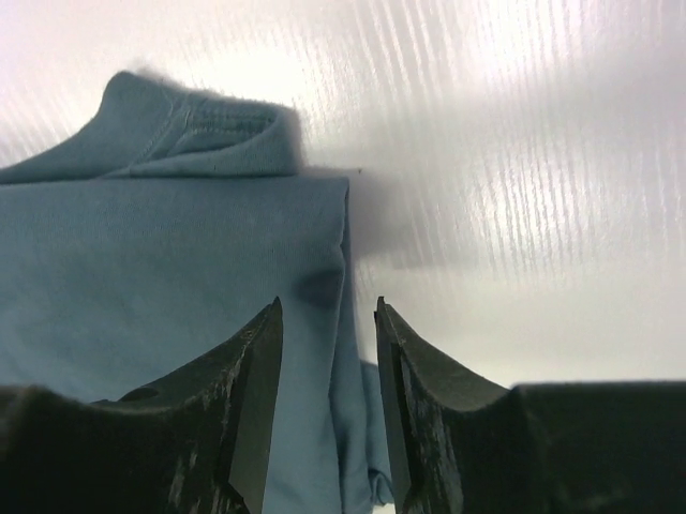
| estimated depth of the point at (465,303) | 186 mm |
| sensor-to-point at (295,33) distance | 148 mm |
| the point at (28,287) vs the point at (310,203) nearer camera | the point at (310,203) |
| nearer item, the point at (374,43) vs the point at (99,280) | the point at (374,43) |
| line length the point at (465,303) to the point at (577,39) | 107 mm |
| distance the point at (295,33) to the point at (28,287) | 166 mm |
